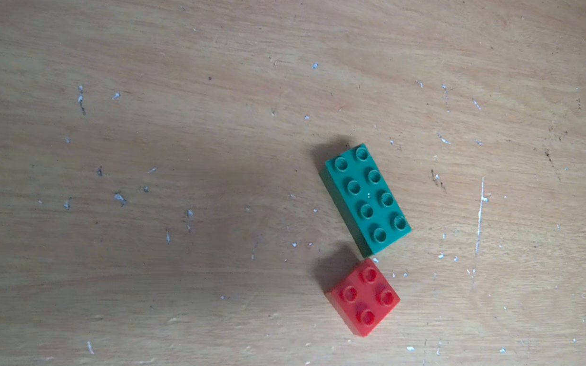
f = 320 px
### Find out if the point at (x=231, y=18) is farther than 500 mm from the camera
Nope

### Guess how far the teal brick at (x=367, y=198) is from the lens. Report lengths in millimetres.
Approx. 203 mm

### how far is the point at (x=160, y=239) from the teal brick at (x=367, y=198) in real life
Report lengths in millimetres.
Approx. 126 mm

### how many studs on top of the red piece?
Four studs.

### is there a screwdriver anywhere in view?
No, no screwdriver.

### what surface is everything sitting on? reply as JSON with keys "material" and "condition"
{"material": "wood or wood-look", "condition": "scuffed, with small marks"}

